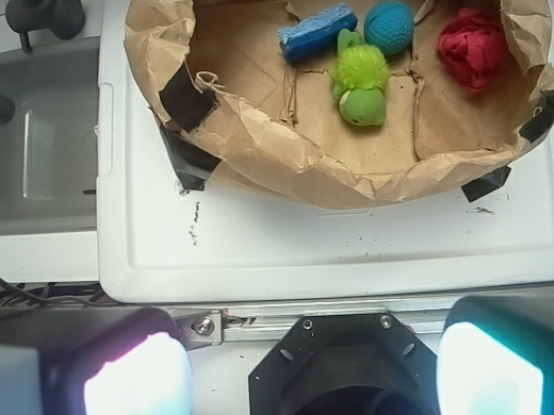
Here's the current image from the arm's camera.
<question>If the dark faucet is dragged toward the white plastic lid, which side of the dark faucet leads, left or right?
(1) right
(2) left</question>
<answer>1</answer>
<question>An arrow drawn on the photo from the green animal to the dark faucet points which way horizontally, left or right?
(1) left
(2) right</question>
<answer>1</answer>
